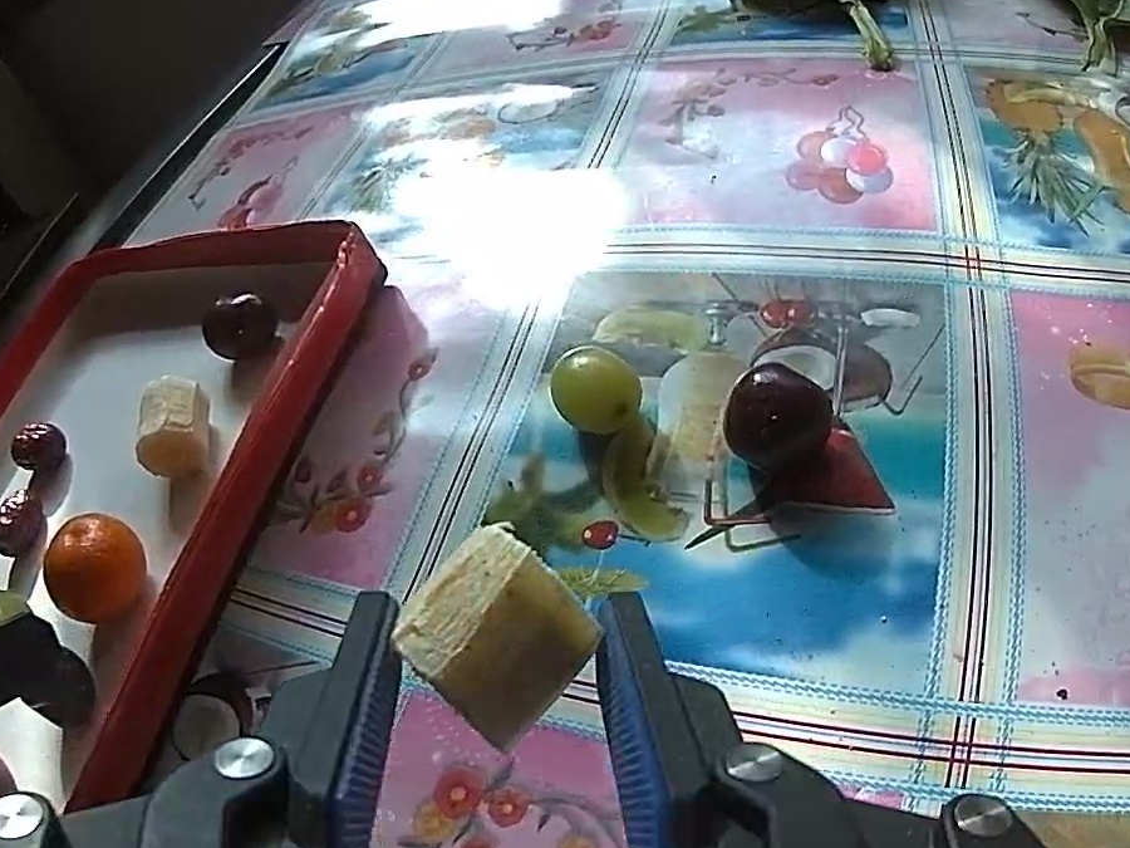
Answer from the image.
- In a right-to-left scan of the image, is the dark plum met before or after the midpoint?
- Before
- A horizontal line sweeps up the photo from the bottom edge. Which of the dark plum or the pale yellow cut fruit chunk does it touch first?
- The pale yellow cut fruit chunk
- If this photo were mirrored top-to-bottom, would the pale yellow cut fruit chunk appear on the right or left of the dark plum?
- Left
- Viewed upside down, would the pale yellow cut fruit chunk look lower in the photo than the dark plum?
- No
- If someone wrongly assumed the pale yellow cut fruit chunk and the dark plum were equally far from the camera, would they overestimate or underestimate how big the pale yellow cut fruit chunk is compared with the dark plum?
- Overestimate
